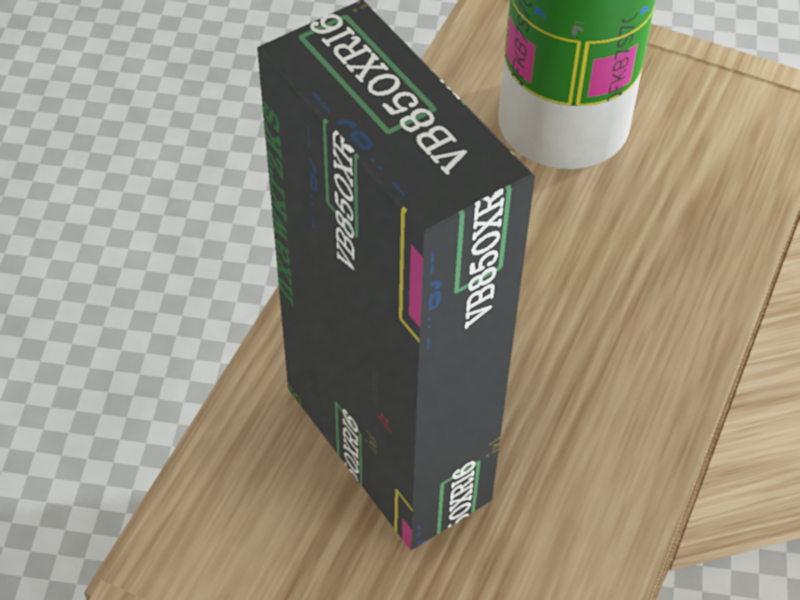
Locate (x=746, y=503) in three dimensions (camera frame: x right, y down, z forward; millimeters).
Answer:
(244, 143, 1022)

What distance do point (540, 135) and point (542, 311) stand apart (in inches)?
3.30

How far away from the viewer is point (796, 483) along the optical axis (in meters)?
1.018

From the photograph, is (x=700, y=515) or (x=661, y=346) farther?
(x=700, y=515)

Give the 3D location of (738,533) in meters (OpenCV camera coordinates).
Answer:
(0.247, 0.171, 1.061)

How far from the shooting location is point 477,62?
0.686 m

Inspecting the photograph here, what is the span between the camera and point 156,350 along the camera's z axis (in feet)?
3.932

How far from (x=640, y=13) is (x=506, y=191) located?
21.8 cm

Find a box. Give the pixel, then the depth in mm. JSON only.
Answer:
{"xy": [393, 264], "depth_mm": 414}

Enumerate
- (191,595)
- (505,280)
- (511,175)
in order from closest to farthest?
(511,175) → (505,280) → (191,595)

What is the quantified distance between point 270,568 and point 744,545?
25.04 inches

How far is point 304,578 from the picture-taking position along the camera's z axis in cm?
52.8

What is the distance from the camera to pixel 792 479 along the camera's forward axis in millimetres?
1011

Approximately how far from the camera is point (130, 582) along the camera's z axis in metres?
0.526

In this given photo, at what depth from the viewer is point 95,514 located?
1.108m

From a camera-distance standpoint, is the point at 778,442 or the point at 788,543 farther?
the point at 788,543

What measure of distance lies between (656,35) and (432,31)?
2.451 ft

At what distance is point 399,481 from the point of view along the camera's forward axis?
506 millimetres
